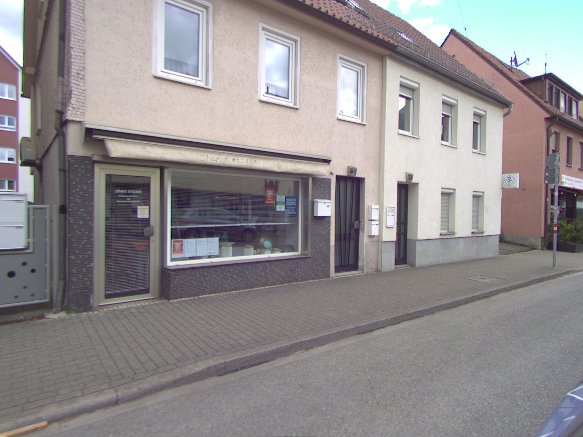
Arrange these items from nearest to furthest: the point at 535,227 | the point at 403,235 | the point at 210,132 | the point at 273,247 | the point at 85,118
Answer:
the point at 85,118
the point at 210,132
the point at 273,247
the point at 403,235
the point at 535,227

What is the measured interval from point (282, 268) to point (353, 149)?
3.13m

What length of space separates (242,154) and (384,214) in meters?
4.18

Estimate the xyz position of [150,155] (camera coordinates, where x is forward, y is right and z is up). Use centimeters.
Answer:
(523, -204, 88)

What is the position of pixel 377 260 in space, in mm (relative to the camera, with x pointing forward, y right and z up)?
(8791, 2089, -985)

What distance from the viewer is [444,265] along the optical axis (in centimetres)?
982

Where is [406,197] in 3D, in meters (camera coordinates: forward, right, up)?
(9.77, 3.09, 0.55)

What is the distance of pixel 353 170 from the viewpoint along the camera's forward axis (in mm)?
8040

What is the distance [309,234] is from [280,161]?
1651 mm

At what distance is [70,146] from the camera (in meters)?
4.81

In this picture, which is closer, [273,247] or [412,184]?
[273,247]

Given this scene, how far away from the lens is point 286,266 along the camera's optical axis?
7098mm

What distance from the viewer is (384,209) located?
28.8 ft

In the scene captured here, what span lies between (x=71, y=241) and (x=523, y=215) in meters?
17.4

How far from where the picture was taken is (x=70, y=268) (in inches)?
193

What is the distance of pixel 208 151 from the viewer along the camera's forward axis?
575 centimetres

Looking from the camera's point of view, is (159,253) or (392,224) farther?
(392,224)

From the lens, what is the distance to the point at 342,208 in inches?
326

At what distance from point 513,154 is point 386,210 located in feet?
36.4

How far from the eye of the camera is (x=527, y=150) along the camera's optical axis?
52.3 feet

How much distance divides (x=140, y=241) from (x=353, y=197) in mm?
4903

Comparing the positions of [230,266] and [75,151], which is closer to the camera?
[75,151]

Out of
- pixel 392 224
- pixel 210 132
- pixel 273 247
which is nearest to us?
pixel 210 132
